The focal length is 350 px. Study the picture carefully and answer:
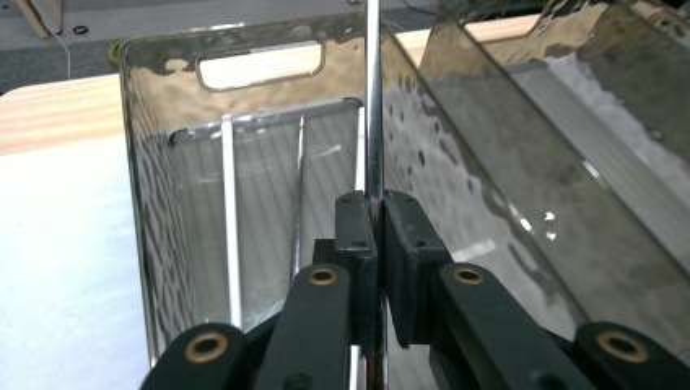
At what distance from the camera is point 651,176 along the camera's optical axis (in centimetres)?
28.2

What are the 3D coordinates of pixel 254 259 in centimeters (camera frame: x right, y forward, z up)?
(-5.3, 20.8, -3.8)

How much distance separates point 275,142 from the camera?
25.8 centimetres

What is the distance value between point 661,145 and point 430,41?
0.20 meters

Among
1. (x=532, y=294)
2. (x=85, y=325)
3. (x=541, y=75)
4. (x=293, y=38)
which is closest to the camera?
(x=532, y=294)

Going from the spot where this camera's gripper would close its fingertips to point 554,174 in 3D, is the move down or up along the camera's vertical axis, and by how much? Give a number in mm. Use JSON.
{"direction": "up", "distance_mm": 19}

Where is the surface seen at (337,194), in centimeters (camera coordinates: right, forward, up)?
(-0.5, 24.0, 0.1)

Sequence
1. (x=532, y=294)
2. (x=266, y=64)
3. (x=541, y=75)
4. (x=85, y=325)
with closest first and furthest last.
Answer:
(x=532, y=294), (x=85, y=325), (x=266, y=64), (x=541, y=75)

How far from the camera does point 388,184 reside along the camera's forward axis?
0.816 ft

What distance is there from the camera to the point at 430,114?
0.655 ft

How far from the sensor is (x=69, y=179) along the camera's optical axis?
22.3cm

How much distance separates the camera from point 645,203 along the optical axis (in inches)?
10.48

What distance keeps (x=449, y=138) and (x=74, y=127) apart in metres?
0.26

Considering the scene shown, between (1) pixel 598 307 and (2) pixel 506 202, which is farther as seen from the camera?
(1) pixel 598 307

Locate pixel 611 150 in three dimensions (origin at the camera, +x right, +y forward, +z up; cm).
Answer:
(22.3, 29.4, 3.8)

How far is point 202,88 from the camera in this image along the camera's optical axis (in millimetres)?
238

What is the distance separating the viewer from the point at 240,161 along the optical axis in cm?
24.5

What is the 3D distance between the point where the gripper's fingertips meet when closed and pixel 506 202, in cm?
8.0

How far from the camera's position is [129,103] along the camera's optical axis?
0.17m

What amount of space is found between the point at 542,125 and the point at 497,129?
0.04 m

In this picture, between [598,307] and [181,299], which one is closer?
[181,299]

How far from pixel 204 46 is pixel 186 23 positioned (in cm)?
154.6

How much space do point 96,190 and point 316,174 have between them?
0.457 feet

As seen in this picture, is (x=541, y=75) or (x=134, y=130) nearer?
(x=134, y=130)

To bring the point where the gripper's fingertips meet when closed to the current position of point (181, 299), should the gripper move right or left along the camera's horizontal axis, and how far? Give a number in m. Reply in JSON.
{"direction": "left", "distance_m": 0.086}

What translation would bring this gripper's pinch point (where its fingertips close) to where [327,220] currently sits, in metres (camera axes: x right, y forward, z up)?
(-0.020, 0.115, -0.008)

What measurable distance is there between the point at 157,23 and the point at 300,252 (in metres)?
1.66
